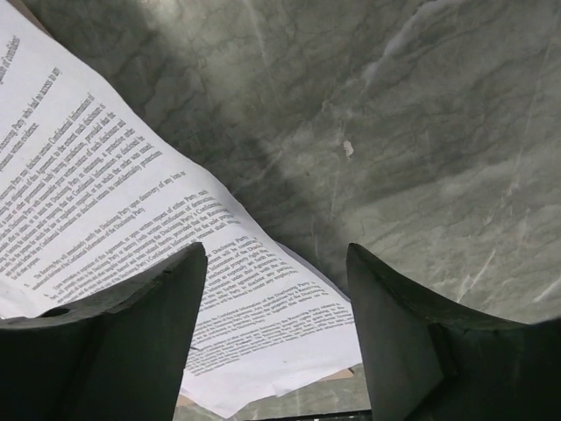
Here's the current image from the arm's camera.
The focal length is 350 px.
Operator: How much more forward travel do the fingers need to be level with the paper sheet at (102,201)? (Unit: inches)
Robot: 1.2 inches
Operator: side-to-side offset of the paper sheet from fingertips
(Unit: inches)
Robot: 3.4 inches to the left
